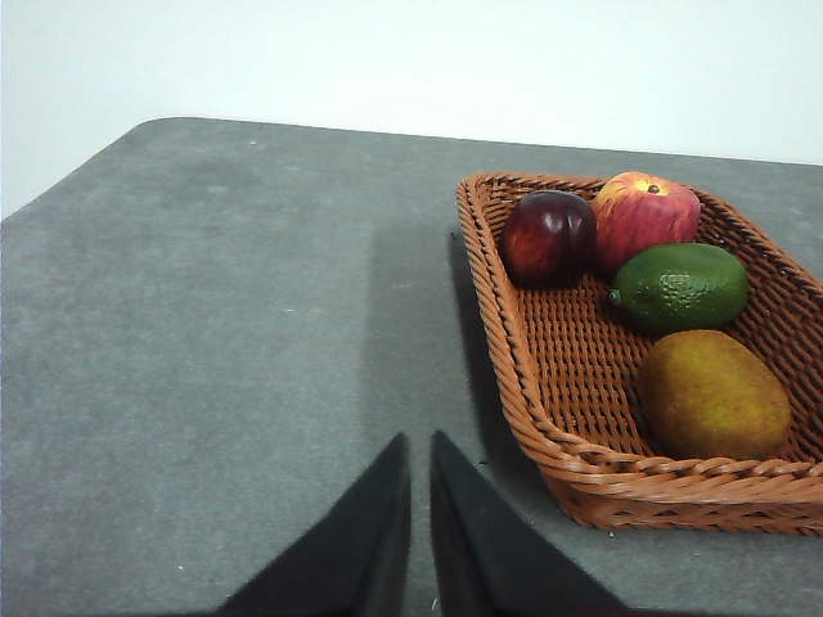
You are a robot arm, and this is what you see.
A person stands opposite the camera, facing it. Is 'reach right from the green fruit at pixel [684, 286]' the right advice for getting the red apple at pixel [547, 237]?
yes
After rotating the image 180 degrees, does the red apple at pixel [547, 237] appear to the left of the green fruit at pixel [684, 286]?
no
